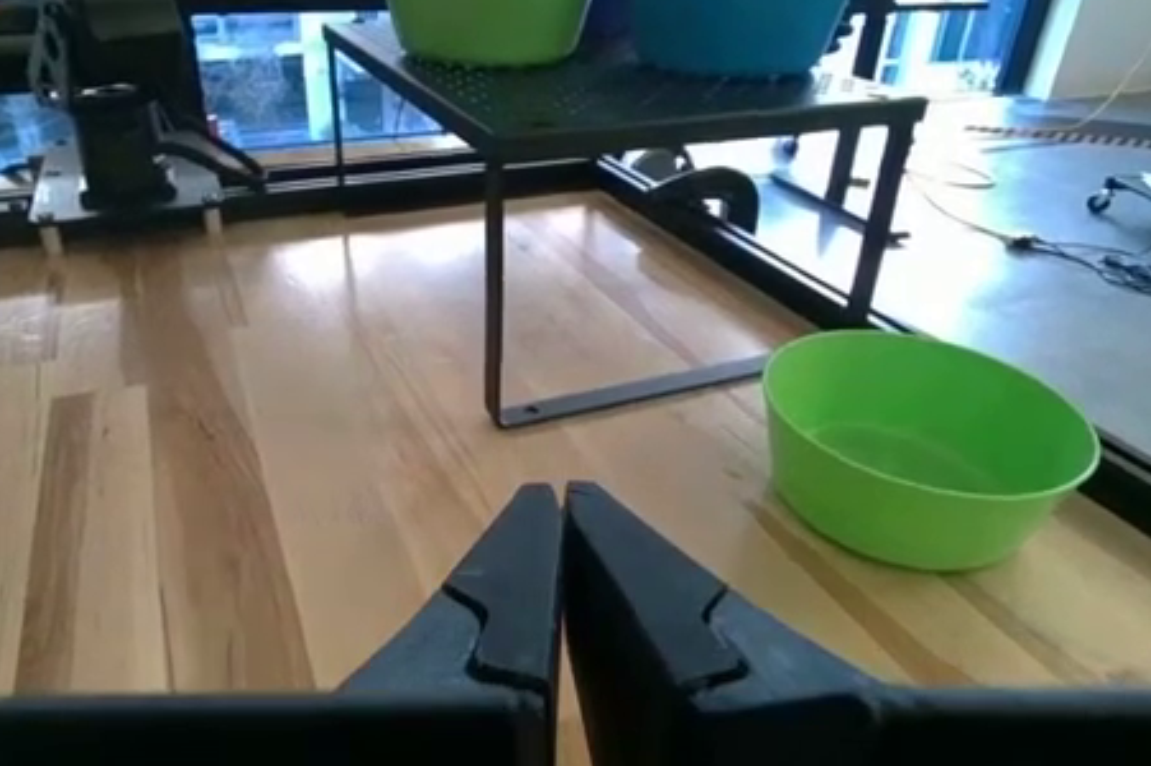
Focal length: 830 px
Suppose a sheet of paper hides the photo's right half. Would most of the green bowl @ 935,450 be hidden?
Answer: Yes
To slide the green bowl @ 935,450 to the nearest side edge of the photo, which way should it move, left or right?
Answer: Right
